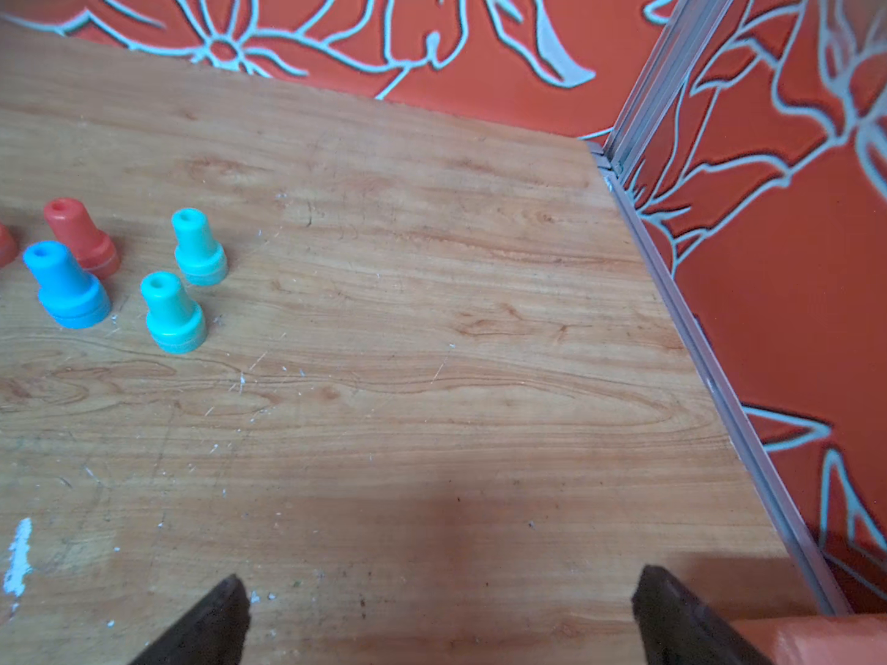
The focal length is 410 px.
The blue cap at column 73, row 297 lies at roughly 21 centimeters from the camera.
